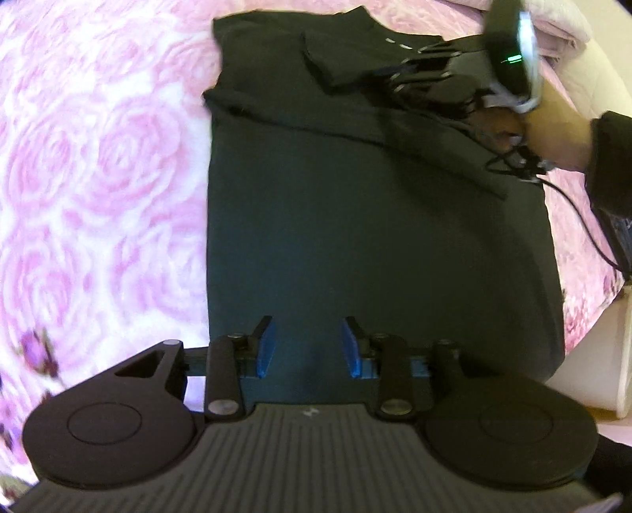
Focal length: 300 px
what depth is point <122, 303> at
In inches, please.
Maybe 8.1 inches.
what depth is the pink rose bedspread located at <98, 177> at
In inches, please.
Maybe 8.5 inches.
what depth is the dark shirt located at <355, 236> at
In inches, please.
Maybe 10.5 inches.
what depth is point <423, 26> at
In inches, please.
Maybe 16.8 inches.
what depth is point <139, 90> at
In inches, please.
Maybe 9.6 inches.
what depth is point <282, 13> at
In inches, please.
Maybe 11.7 inches.
